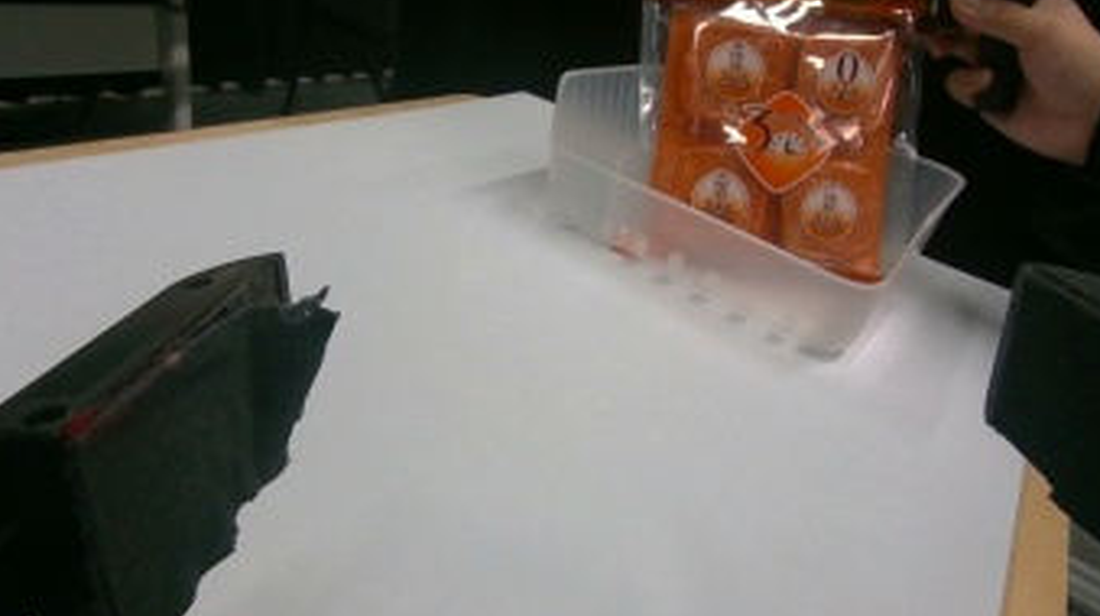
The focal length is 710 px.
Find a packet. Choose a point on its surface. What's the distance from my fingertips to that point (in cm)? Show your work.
Where the fingertips would meet: pixel (637, 306), depth ~ 11.4 cm
Packet: pixel (780, 56), depth ~ 43.1 cm
Ahead = object depth - fingertip depth = 43.1 - 11.4 = 31.7 cm
Right of the fingertips ~ 11.4 cm
Down from the fingertips ~ -13.2 cm
Straight-line distance = sqrt(ahead**2 + right**2 + down**2) = sqrt(31.7**2 + 11.4**2 + (-13.2)**2) = 36.2 cm
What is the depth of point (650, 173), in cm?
46.2
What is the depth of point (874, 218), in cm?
42.7
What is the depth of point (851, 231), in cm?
42.9
